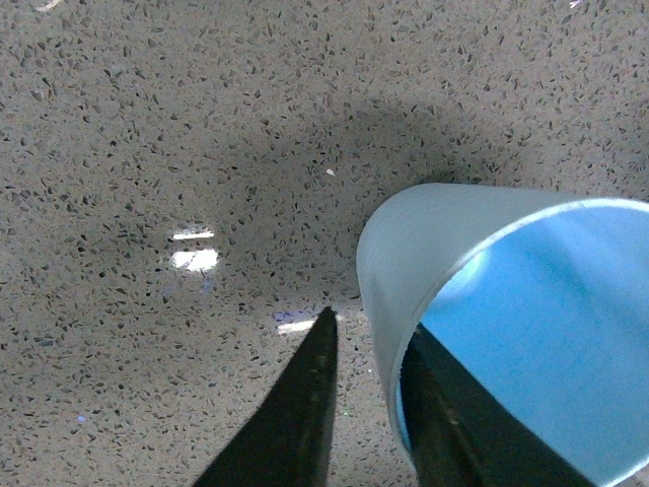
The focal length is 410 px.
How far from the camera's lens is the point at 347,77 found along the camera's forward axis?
5.69 inches

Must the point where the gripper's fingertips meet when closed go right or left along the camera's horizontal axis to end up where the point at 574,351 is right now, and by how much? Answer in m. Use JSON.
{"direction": "right", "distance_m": 0.065}

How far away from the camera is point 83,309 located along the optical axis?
14.7 centimetres

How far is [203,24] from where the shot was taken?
5.25 inches

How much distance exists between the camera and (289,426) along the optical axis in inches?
2.49

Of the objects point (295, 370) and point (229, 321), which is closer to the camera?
point (295, 370)

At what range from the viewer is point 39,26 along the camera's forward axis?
0.13 m

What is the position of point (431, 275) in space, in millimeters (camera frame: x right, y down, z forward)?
(21, 5, 79)

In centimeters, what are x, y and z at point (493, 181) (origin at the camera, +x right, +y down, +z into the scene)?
(6.9, -2.8, 16.3)

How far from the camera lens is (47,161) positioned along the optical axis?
0.13 m

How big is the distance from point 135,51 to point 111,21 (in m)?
0.01

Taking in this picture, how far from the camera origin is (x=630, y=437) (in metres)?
0.10

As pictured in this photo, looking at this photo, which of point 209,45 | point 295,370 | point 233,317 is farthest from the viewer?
point 233,317

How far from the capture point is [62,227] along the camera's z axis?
0.458 feet

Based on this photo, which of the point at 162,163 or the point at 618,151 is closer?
the point at 162,163

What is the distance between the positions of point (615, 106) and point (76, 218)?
0.21 m

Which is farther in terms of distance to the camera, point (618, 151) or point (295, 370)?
point (618, 151)

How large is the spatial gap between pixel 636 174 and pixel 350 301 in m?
0.14

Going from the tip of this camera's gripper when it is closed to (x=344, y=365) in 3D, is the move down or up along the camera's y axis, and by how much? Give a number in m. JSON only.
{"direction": "down", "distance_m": 0.031}

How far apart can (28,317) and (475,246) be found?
153 mm

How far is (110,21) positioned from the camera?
12.9 cm

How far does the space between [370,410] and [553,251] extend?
0.332ft

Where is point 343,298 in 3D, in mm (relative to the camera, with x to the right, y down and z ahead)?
(8, 20, 164)

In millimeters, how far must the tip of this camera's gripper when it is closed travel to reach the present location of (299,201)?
65

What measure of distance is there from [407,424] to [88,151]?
0.13 meters

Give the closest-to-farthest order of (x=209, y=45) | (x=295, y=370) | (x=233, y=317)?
(x=295, y=370), (x=209, y=45), (x=233, y=317)

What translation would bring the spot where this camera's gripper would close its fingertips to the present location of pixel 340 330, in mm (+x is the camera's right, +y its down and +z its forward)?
(-4, 15, 66)
